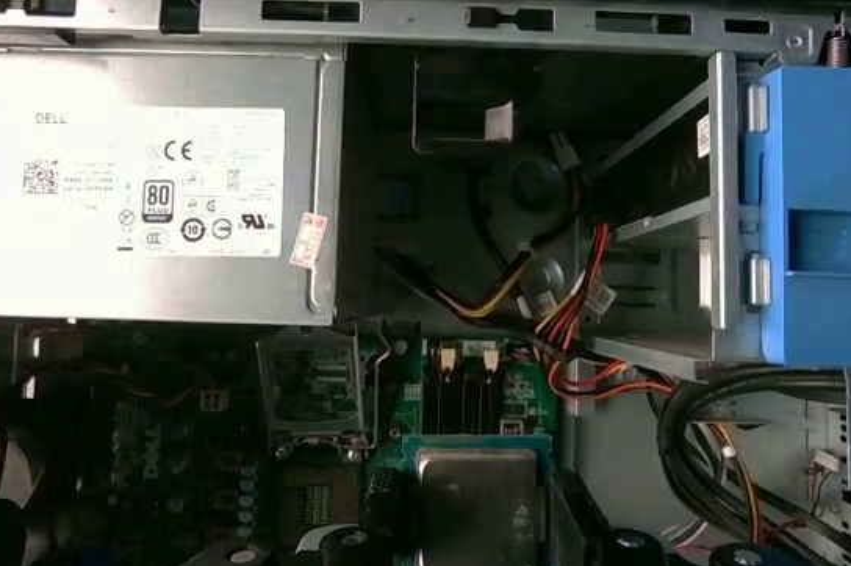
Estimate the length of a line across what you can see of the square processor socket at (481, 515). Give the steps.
Physical size: about 2.9 cm
Edge pixels: (421, 515), (538, 515)
Size in pixels = 538 - 421 = 117 px
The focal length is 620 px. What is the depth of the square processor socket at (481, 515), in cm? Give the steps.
Distance from the camera = focal length * physical size / size in pixels = 620 * 2.9 / 117 = 15.4 cm
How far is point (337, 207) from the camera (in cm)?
17.5
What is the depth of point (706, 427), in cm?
28.8
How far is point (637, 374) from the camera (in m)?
0.30
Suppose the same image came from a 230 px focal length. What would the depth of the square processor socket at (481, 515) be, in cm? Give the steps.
Distance from the camera = focal length * physical size / size in pixels = 230 * 2.9 / 117 = 5.7 cm
